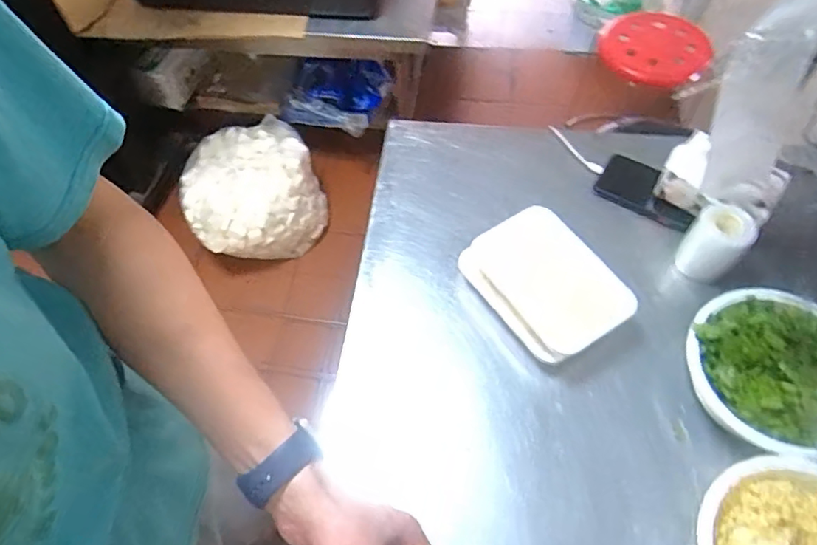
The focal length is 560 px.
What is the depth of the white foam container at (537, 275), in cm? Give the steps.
Edges: (497, 224), (598, 340)
True size ≈ 17.5 cm
Apparent size = √((598 - 497)² + (340 - 224)²) = 154 px
Distance from the camera = focal length × true size / apparent size = 560 × 17.5 / 154 = 63.6 cm
